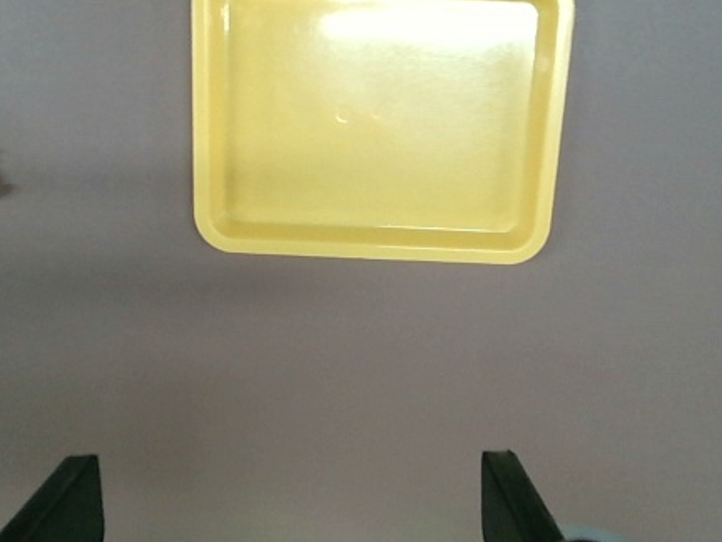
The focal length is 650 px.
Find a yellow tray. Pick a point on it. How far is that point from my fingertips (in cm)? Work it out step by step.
Where the fingertips would meet: at (292, 464), depth ≈ 16.4 cm
Yellow tray: at (381, 101), depth ≈ 60.6 cm
Ahead = object depth - fingertip depth = 60.6 - 16.4 = 44.2 cm
Right of the fingertips ≈ 5.5 cm
Down from the fingertips ≈ -17.9 cm
Distance = √(ahead² + right² + down²) = √(44.2² + 5.5² + (-17.9)²) = 48.0 cm
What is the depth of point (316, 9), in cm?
58.9
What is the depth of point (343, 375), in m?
0.669
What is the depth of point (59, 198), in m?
0.639
